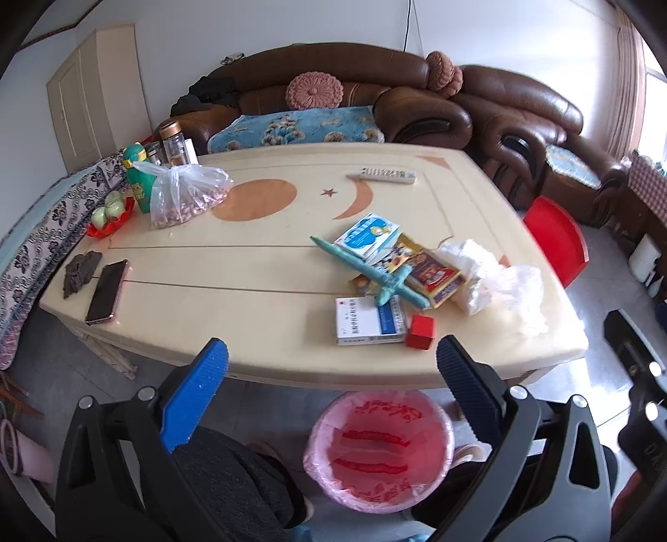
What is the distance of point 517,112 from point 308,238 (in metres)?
2.006

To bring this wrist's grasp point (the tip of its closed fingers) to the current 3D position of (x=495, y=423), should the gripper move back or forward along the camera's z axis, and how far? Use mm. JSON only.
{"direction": "back", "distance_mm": 72}

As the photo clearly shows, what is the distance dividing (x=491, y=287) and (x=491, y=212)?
282 mm

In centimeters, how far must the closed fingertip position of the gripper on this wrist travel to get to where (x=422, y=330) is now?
18.9

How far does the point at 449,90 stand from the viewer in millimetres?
1378

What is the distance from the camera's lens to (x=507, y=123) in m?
0.969

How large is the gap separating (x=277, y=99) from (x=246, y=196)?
1.341 meters

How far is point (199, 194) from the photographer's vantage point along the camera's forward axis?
0.527 meters

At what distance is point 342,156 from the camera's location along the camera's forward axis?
736 mm

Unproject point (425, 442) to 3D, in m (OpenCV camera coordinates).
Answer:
(0.192, 0.363, 0.421)

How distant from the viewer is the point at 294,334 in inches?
12.74

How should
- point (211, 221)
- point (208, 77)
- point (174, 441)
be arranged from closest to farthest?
point (174, 441) → point (211, 221) → point (208, 77)

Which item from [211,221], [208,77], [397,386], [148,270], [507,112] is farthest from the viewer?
[208,77]

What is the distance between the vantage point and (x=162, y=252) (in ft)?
1.489

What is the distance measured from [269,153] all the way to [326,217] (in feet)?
1.484

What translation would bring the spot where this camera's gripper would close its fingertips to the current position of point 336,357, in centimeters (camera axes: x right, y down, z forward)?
(0.4, 7.3, 16.7)

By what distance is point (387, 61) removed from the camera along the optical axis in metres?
1.311

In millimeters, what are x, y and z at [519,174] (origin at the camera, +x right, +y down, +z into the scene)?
(1107, -558, 1159)

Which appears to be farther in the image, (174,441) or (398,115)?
(398,115)

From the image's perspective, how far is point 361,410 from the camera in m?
0.508

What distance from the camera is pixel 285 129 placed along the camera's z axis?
3.901 feet

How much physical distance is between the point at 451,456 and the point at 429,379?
22.9cm

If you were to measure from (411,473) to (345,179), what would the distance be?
2.334 feet

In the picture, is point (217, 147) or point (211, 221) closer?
point (211, 221)

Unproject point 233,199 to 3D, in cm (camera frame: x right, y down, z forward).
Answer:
(-24.5, -16.9, 57.9)

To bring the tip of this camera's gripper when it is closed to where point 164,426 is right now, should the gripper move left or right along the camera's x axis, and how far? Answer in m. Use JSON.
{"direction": "left", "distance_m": 0.053}

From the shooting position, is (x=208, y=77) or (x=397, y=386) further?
(x=208, y=77)
